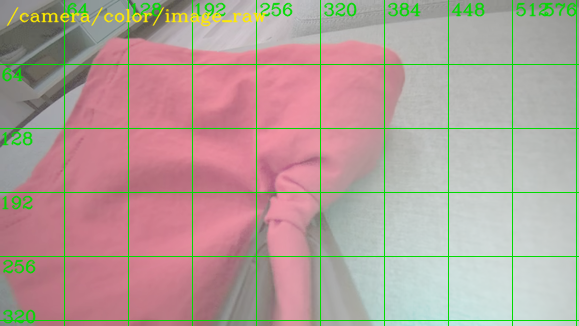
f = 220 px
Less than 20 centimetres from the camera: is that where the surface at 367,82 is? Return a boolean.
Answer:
True
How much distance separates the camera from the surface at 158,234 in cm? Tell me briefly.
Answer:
Its depth is about 8.7 centimetres.
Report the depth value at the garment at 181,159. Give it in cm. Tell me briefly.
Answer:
9.4 centimetres, roughly.
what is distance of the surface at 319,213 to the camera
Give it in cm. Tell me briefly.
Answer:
8.3 centimetres.
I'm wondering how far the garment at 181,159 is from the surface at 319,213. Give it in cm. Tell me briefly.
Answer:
roughly 6.2 centimetres
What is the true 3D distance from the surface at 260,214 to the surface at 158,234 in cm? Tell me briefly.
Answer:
roughly 4.2 centimetres
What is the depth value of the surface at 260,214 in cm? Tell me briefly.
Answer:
8.1 centimetres from the camera.
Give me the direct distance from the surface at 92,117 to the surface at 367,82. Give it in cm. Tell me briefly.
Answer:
My estimate is 13.5 centimetres.
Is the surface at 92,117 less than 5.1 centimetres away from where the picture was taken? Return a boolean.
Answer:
False
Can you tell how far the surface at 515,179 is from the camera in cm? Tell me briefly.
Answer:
It's 8.5 centimetres away.
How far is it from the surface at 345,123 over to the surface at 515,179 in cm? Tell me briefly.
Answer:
roughly 7.2 centimetres
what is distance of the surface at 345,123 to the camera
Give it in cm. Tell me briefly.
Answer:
Its depth is about 8.2 centimetres.
